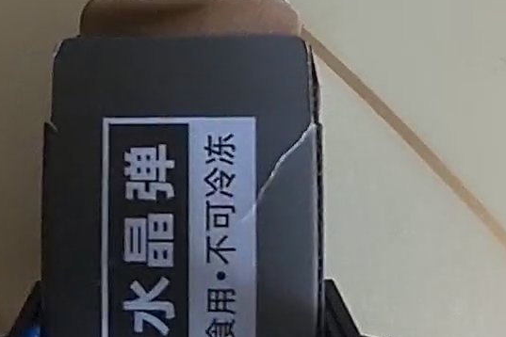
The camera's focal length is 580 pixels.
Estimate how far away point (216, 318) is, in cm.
9.6
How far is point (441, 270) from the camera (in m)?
0.124
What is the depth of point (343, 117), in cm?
12.9
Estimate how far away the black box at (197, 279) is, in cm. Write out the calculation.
Real span ≈ 4.9 cm
Edge pixels: (43, 279), (320, 279)
Apparent span = 320 - 43 = 277 px
Distance = focal length · real span / apparent span = 580 · 4.9 / 277 = 10.3 cm
